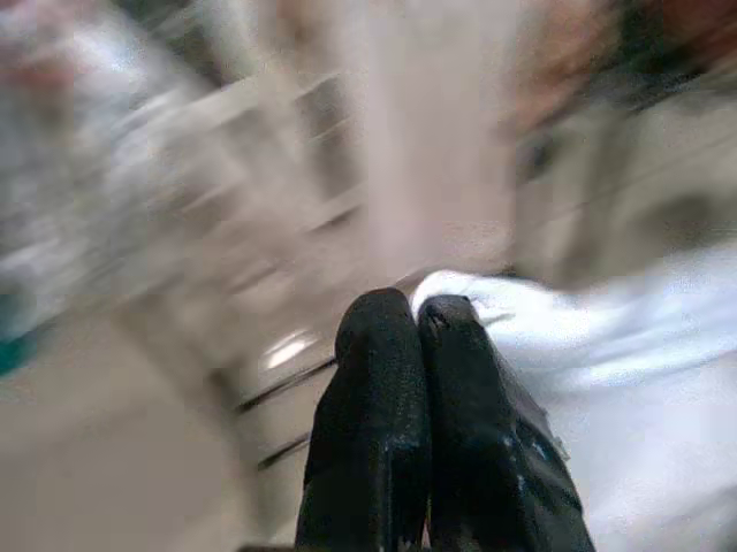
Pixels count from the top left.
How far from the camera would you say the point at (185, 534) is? 82.8 centimeters
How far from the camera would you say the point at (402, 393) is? 6.2 centimeters
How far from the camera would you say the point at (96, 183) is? 40.1 centimeters
